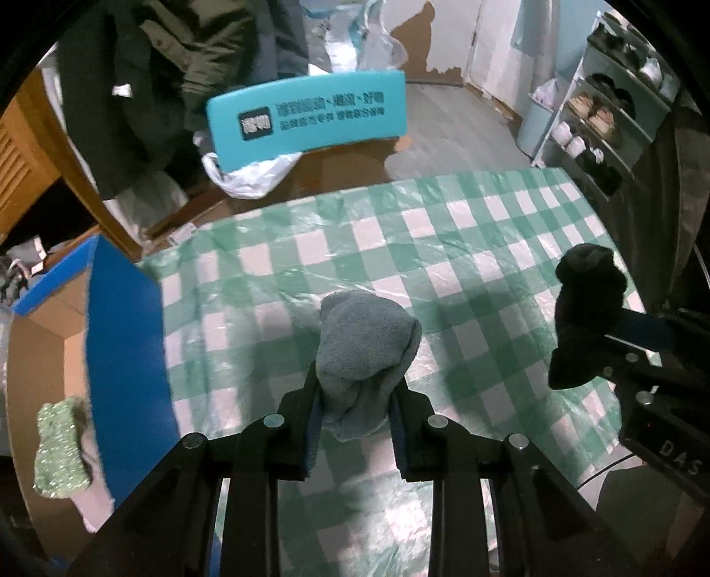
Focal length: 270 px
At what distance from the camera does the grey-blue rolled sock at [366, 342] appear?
About 91 millimetres
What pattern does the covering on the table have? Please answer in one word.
Checked
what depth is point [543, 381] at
About 226 millimetres
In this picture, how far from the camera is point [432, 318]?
About 255 millimetres
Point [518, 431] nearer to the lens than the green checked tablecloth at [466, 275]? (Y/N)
Y
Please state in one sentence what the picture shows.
The picture shows a black gripper holding a soft grey-blue fabric item over a covered table in a cluttered room.
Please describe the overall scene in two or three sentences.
Two black gripper jaws hold a grey-blue bundle of fabric above a table with a green and white covering, while another dark mechanical part holding a black item is visible on the right. An open box with a blue exterior stands on the left and contains a sparkly green item. In the background are hanging dark clothes, a turquoise box with printed characters, and a rack of shoes.
